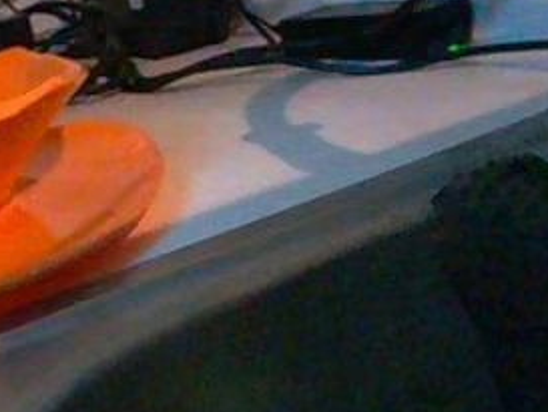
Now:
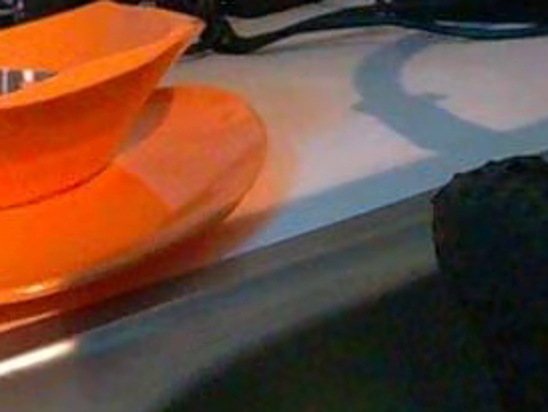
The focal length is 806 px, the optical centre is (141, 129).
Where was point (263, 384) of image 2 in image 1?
[158, 371]
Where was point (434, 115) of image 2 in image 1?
[312, 142]
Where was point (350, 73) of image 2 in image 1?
[241, 107]
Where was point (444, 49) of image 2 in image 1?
[324, 84]
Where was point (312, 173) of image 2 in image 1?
[204, 194]
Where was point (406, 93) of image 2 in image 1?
[289, 123]
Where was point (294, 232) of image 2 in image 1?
[186, 243]
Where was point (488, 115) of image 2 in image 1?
[356, 140]
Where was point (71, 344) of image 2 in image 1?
out of view
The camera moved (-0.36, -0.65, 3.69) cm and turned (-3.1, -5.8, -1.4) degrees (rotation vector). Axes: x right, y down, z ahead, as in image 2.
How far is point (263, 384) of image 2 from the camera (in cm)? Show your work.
Same point in image 1: (158, 371)
Lens distortion: small
Without the rotation = (158, 371) rotated by (3.1, 5.8, 1.4) degrees = (234, 327)
Disparity in y = 327 - 384 = -57 px
Pixels from centre = 327 - 129 = 198 px
Depth = (focal length × move down - pixels from centre × move ahead) / disparity = (806 × (-0.65) - 198 × 3.69) / (-57) = (-523.9 - 730.62) / (-57) = -1254.52 / (-57) = 22.0 cm
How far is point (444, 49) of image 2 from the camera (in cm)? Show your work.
Same point in image 1: (324, 84)
Lens distortion: small
Without the rotation = (324, 84) rotated by (3.1, 5.8, 1.4) degrees = (415, 44)
Disparity in x = 415 - 444 = -29 px
Pixels from centre = 415 - 141 = 274 px
Depth = (focal length × move right - pixels from centre × move ahead) / disparity = (806 × (-0.36) - 274 × 3.69) / (-29) = (-290.16 - 1011.06) / (-29) = -1301.22 / (-29) = 44.9 cm
